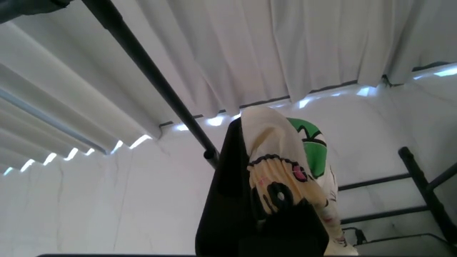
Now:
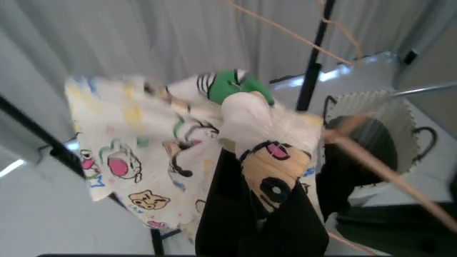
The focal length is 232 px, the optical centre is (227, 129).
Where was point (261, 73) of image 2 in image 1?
[404, 60]
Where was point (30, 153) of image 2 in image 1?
[154, 128]
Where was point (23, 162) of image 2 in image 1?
[148, 137]
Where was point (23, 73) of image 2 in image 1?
[157, 58]
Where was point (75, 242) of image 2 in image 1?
[189, 217]
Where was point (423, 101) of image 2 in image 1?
out of view
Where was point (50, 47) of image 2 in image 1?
[182, 34]
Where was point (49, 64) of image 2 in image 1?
[179, 50]
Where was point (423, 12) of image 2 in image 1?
out of view
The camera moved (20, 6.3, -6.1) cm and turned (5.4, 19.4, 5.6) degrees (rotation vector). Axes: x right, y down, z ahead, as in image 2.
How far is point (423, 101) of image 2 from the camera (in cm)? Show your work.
Same point in image 1: out of view, so can't triangulate
Depth: about 142.8 cm
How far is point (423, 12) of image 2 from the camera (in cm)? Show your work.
Same point in image 1: out of view, so can't triangulate
Depth: about 148.6 cm
